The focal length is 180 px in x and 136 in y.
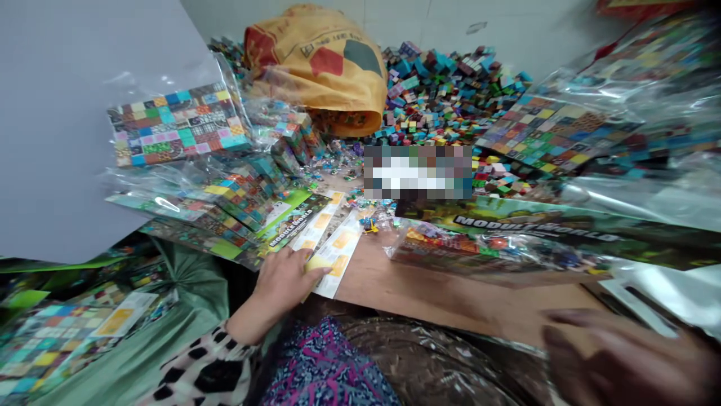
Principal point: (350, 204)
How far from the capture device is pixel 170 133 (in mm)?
287

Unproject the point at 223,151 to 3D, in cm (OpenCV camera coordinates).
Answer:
(-21.6, -12.0, 30.4)

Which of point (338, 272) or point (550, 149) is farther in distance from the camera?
point (550, 149)

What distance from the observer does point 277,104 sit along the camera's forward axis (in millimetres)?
343

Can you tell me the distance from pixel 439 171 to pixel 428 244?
1.446ft

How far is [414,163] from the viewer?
60.4cm

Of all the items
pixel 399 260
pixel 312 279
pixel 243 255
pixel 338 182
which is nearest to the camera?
pixel 312 279

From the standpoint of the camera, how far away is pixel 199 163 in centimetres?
28.0

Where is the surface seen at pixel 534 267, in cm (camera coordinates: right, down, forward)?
(20.4, 9.1, 19.8)

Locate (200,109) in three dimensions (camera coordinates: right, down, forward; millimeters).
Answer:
(-243, -207, 291)

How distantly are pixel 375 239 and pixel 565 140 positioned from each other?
47.8 centimetres

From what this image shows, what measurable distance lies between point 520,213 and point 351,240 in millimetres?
263

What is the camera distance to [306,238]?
1.247ft

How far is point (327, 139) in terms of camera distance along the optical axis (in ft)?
1.59

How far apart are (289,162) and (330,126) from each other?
0.19m

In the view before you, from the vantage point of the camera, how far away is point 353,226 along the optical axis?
0.38 meters

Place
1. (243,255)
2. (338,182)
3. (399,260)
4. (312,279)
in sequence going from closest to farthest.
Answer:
1. (312,279)
2. (399,260)
3. (243,255)
4. (338,182)

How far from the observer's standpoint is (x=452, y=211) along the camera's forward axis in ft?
0.59

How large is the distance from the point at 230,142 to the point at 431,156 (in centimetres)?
53.9

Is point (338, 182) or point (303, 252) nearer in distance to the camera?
point (303, 252)

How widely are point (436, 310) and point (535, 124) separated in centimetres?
54.0

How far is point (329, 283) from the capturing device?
0.31 metres
